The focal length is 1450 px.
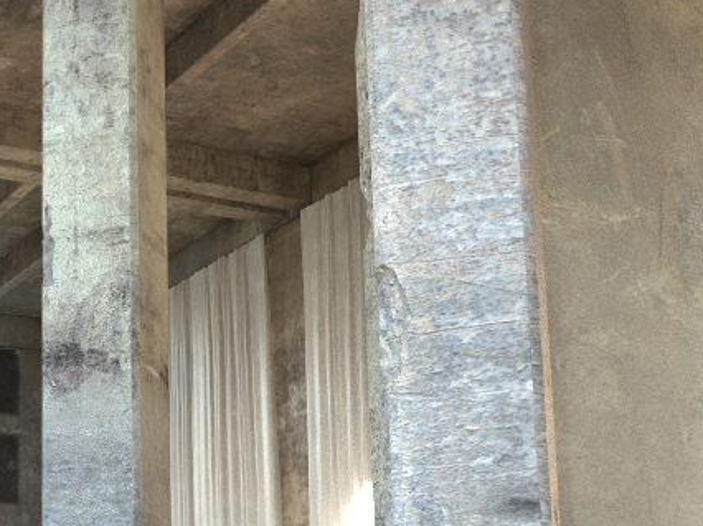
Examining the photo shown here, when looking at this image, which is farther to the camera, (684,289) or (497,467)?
(684,289)

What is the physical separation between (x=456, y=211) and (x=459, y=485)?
22.2 inches

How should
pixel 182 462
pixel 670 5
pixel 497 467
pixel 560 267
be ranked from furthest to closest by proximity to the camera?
pixel 182 462 → pixel 670 5 → pixel 560 267 → pixel 497 467

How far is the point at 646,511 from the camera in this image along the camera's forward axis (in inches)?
157

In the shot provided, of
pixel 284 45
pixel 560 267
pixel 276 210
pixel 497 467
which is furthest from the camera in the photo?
pixel 276 210

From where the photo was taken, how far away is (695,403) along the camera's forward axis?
4214 mm

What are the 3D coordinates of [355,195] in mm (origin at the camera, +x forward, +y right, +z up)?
(20199, 49, 902)

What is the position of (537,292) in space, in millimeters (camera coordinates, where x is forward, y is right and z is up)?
(2941, 370, -62)

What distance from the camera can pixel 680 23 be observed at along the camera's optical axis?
4.61m

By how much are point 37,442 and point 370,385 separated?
2477 cm

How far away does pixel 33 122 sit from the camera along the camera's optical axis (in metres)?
19.3

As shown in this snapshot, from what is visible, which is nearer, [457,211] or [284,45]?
[457,211]

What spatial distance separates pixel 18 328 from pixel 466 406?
26.3 metres

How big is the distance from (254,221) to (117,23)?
17.4 meters

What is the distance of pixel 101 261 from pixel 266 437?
16971 millimetres

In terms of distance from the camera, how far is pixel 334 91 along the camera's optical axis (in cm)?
1922

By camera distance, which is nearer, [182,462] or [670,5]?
[670,5]

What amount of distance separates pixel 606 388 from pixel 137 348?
145 cm

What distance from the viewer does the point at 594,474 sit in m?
3.93

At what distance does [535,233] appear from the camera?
3015mm

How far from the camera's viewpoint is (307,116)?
19.9 m

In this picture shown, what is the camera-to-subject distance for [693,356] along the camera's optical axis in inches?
168

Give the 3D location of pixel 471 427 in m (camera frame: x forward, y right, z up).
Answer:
(2.87, 0.24, -0.33)
